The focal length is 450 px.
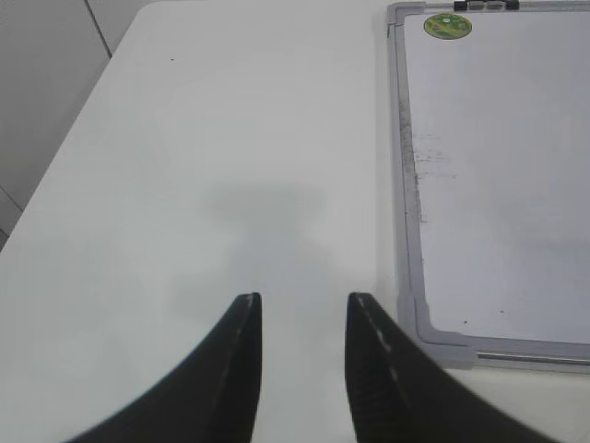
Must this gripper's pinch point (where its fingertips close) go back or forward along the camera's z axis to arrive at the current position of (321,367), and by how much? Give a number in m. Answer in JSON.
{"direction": "forward", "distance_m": 0.189}

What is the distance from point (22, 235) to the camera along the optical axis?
0.40 m

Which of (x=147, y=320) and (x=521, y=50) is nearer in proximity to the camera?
(x=147, y=320)

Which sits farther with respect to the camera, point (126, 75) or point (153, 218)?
point (126, 75)

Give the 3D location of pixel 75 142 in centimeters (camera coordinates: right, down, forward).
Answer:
(-22.8, -6.6, 47.5)

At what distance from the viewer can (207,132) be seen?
1.550 feet

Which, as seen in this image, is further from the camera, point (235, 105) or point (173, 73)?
point (173, 73)

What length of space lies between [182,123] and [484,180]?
30.6 centimetres

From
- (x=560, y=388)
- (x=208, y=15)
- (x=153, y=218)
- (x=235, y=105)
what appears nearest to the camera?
(x=560, y=388)

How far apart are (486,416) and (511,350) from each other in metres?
0.27

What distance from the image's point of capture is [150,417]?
2.58 inches

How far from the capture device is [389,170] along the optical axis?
1.388 feet

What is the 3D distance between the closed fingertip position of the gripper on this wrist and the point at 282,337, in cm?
21.3

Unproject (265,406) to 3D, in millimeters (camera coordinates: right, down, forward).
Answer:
(-19, 129, 295)

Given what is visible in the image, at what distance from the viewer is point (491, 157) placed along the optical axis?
41.4cm

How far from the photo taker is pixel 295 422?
11.33 inches

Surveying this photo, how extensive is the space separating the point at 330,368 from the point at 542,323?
150 mm

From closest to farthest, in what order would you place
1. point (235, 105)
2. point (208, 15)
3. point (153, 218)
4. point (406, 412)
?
1. point (406, 412)
2. point (153, 218)
3. point (235, 105)
4. point (208, 15)

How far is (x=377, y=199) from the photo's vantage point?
401 mm

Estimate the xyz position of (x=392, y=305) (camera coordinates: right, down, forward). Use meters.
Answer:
(0.072, 0.073, 0.335)

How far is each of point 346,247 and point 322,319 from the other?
66 mm

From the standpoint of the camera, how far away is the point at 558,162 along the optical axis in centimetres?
40.4

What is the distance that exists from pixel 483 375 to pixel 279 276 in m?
0.16

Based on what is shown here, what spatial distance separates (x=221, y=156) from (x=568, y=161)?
12.48 inches

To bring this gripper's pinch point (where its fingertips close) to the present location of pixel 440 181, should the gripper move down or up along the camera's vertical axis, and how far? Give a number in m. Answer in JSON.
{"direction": "up", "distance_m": 0.057}

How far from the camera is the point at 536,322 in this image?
1.037ft

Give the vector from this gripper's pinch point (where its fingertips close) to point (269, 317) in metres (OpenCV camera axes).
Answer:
(-0.021, 0.046, 0.215)
